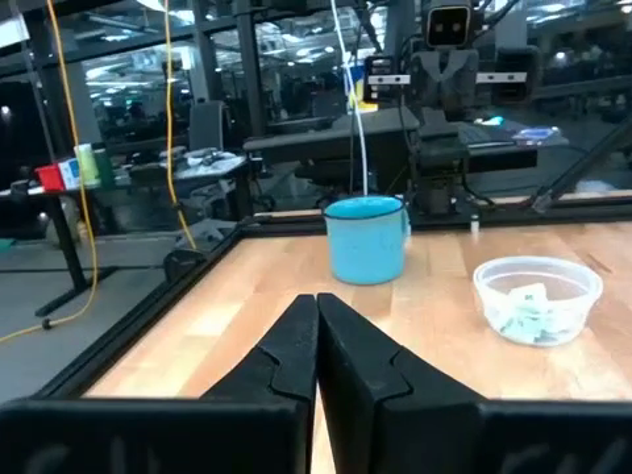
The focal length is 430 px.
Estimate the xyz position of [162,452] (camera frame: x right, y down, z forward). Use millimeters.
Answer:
(-13, 19, 36)

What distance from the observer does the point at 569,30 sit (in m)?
3.251

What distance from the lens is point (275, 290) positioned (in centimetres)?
58.8

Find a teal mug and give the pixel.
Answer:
(366, 240)

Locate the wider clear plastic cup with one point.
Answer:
(537, 298)

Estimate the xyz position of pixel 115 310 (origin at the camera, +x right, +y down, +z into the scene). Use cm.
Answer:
(-118.9, 43.3, 241.8)

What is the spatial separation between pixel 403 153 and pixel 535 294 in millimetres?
634

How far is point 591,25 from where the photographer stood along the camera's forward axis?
3.221 m

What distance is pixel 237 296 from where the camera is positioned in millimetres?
577

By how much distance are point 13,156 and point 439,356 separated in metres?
4.547

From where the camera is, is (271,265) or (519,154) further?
(519,154)

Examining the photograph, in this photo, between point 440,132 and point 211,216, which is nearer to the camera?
point 440,132

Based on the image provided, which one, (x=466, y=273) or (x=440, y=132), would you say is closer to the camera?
(x=466, y=273)

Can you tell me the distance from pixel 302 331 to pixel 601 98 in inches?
155.13

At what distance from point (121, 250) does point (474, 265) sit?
3410 mm

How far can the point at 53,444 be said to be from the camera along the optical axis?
0.114ft

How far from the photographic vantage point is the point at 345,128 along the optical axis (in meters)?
1.097

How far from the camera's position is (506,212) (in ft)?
2.381

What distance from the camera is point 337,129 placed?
1102 mm
